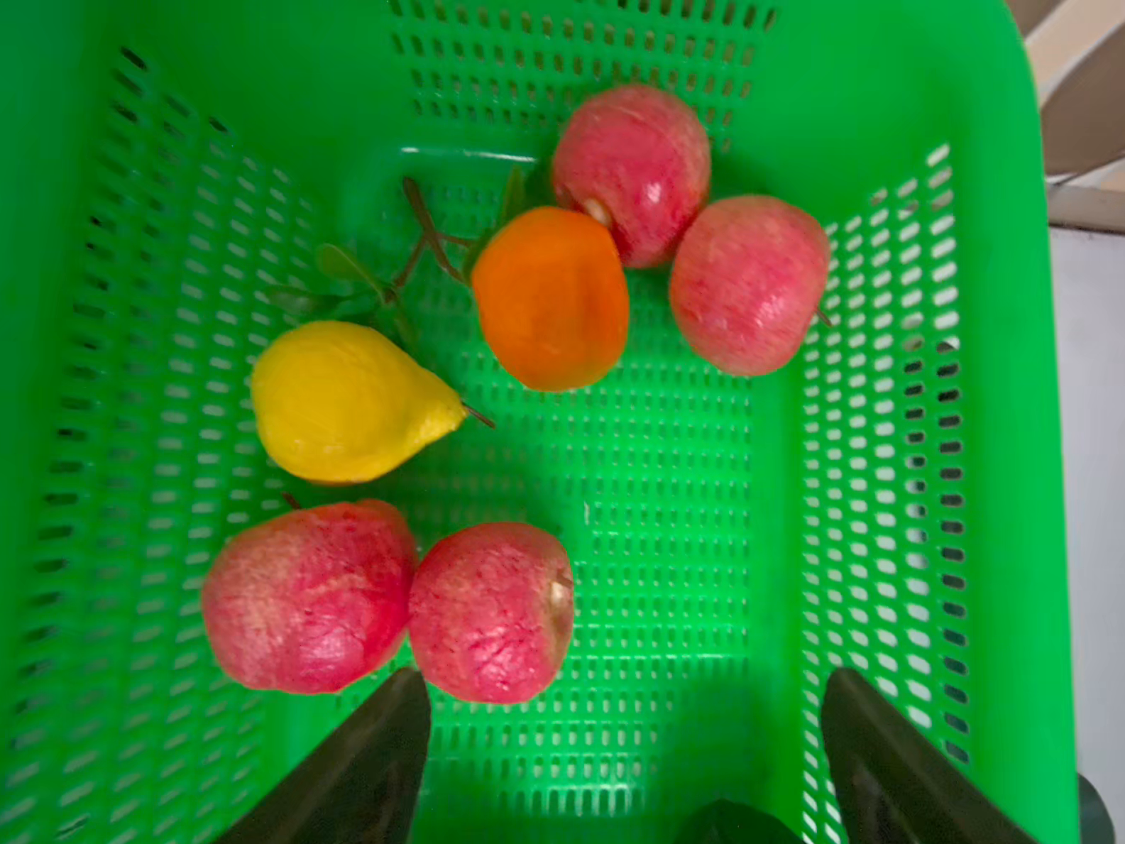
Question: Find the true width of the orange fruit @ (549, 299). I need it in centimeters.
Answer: 5.2 cm

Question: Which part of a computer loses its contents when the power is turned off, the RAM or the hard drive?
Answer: The RAM

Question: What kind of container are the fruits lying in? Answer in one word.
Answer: Basket

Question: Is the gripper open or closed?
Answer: The gripper is open, with its two fingers spread apart.

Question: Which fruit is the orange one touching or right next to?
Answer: The orange fruit is right next to a red apple.

